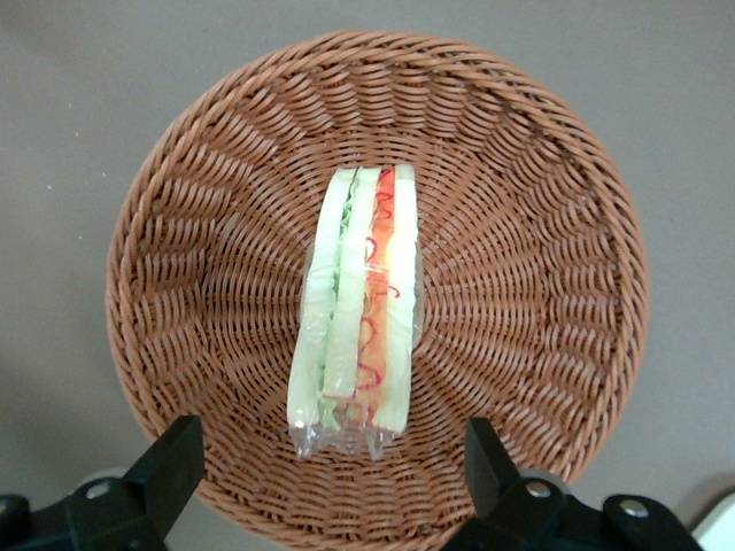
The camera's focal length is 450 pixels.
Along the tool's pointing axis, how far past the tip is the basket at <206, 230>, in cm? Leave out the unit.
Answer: 12
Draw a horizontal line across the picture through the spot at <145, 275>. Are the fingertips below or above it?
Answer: below
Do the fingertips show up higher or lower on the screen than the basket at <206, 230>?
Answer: lower
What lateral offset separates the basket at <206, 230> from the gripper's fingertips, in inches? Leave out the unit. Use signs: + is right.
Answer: -3
